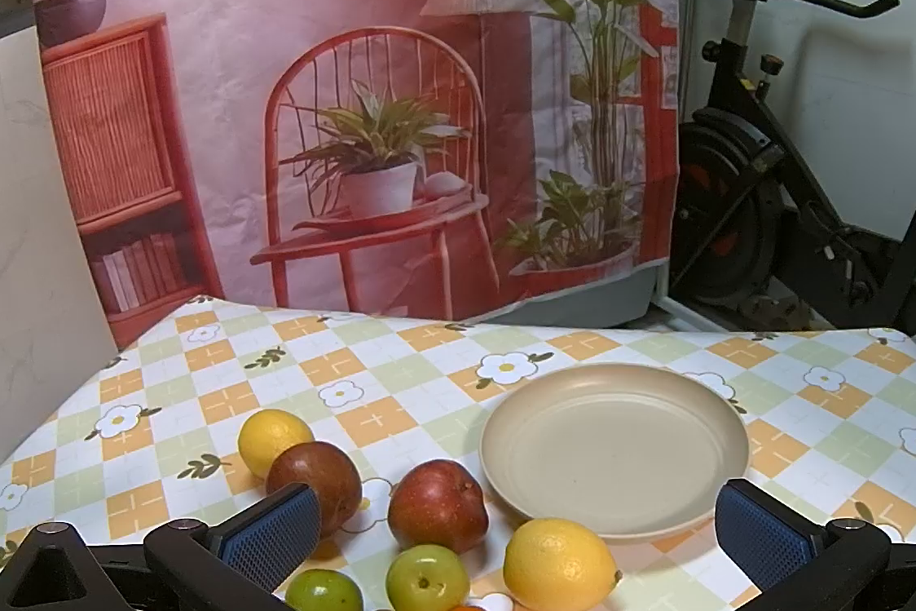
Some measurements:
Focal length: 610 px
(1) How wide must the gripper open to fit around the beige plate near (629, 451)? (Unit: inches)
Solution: Just about 7.7 in.
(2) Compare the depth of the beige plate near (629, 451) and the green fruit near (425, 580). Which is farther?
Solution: It's the beige plate.
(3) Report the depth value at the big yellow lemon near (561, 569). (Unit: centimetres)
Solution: That's 30.8 cm.
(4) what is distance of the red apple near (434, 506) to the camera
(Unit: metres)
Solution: Estimated at 0.348 m.
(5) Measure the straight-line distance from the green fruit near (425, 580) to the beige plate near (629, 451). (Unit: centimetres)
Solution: The distance is about 19.8 cm.
